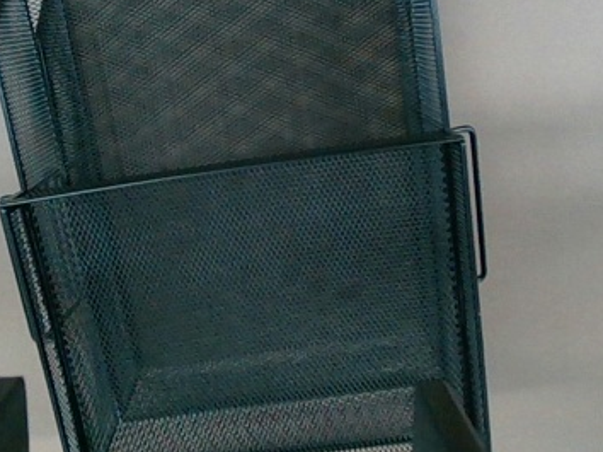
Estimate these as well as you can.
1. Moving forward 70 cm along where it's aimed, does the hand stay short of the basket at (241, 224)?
No.
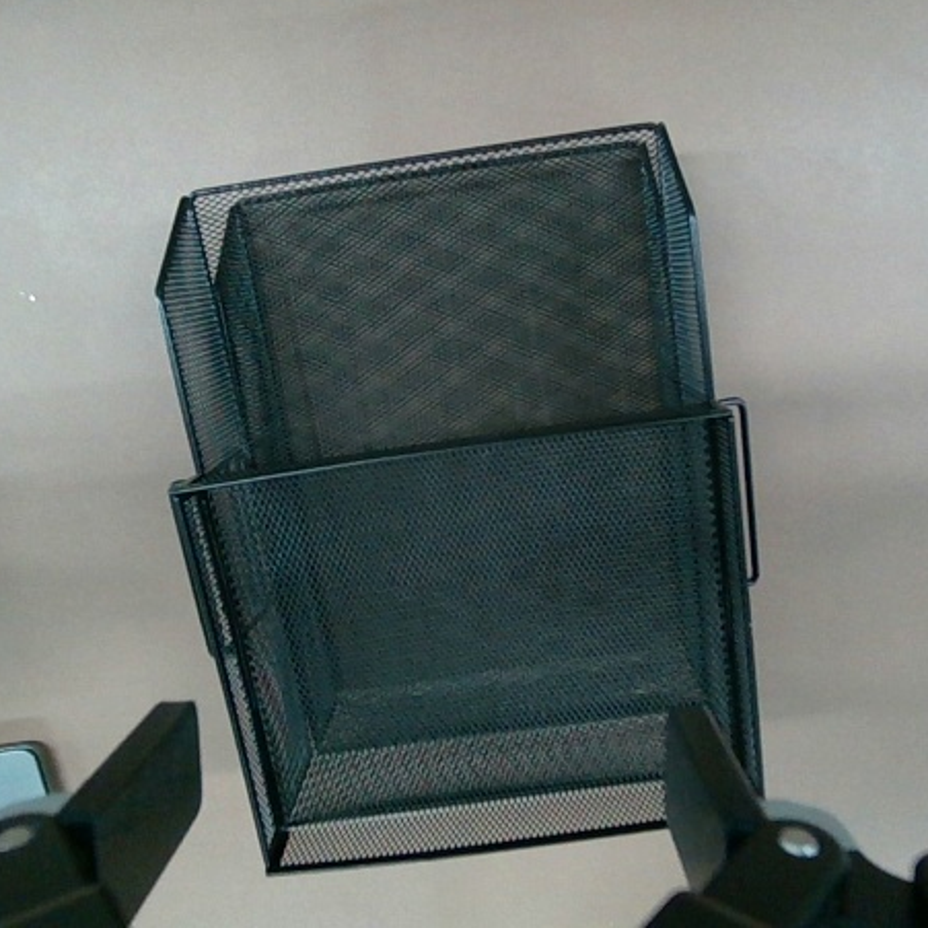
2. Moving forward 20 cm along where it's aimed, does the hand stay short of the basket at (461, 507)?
Yes.
